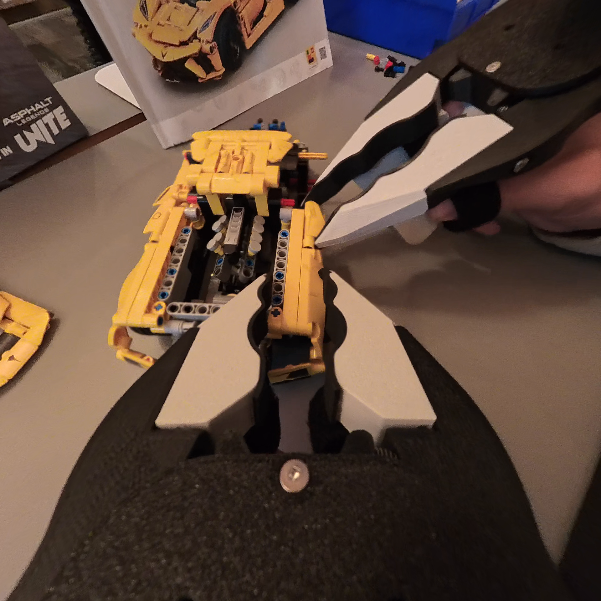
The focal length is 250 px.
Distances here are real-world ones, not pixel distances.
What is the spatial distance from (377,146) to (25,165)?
0.349m

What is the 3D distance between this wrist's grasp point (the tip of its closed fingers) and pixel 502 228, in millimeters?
192

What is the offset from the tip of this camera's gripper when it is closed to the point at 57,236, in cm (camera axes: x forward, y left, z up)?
(7.4, 21.8, 4.3)

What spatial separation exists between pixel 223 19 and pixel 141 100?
0.117 metres

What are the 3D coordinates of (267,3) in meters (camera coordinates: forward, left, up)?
(0.275, 0.036, 0.324)

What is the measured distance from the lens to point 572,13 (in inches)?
4.17

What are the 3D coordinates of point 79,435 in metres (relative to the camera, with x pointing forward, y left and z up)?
(0.154, 0.136, -0.083)

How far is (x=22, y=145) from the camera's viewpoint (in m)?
0.251

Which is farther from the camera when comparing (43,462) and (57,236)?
(57,236)

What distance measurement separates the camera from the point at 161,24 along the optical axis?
0.221 metres

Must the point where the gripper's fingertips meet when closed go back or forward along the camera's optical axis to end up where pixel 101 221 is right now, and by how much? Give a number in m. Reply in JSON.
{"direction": "forward", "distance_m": 0.081}

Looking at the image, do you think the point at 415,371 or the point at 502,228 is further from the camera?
the point at 502,228

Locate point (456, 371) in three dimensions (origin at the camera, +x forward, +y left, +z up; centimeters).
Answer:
(16.6, -10.3, -4.7)

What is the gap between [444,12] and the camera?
0.308 m

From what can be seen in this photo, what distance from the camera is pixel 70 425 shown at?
15.7cm

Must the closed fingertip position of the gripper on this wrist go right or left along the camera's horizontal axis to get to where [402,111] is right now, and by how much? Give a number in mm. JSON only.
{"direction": "right", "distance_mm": 57}

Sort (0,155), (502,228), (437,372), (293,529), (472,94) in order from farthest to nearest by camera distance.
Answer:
1. (0,155)
2. (502,228)
3. (472,94)
4. (437,372)
5. (293,529)

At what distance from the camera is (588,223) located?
0.500 feet

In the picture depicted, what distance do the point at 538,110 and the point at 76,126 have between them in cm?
40.0

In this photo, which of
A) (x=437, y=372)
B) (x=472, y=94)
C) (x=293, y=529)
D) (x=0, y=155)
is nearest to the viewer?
(x=293, y=529)

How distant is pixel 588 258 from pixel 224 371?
0.289 metres

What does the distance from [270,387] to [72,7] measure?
80.07 inches

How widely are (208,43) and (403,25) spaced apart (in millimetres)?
275

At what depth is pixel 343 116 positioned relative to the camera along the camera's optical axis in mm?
301

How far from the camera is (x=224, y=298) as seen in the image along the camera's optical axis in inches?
5.85

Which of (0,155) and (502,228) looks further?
(0,155)

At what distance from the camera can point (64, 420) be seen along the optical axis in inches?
6.24
